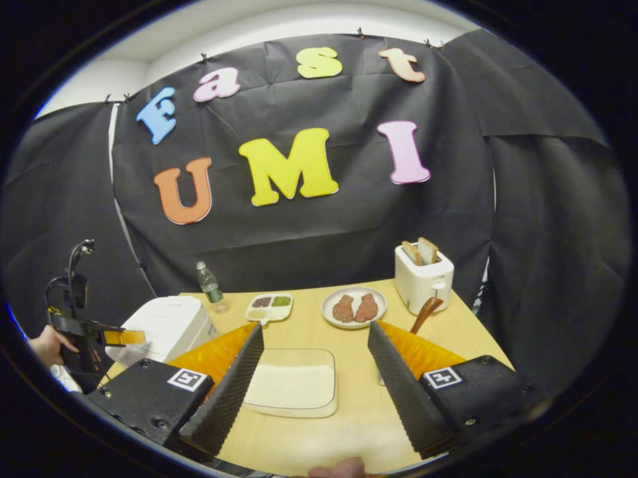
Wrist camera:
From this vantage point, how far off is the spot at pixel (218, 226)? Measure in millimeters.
843 millimeters.
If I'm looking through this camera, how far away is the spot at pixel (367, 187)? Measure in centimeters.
About 81.0 centimeters.
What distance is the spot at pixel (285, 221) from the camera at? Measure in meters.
Depth: 0.852 meters.
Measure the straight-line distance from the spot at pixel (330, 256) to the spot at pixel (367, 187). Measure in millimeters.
That's roughly 352 millimeters.
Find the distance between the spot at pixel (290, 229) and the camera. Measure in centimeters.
Estimated at 85.9 centimeters.
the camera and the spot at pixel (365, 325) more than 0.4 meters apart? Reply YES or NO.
YES
